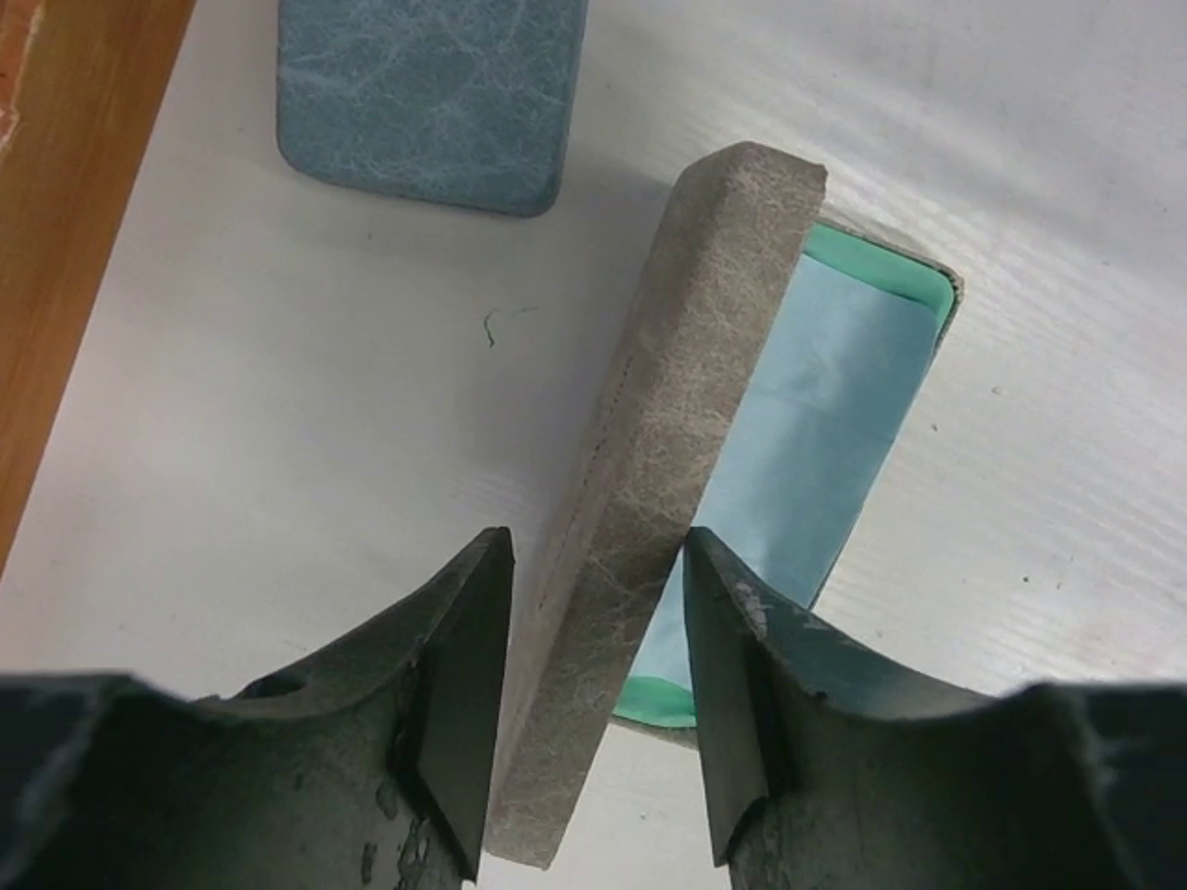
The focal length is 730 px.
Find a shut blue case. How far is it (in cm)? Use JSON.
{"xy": [425, 95], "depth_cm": 16.0}
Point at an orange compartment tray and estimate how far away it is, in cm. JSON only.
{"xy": [56, 223], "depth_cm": 17.4}
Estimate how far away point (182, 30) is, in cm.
18.4
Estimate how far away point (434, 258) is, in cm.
20.2
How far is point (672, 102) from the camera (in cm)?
19.2
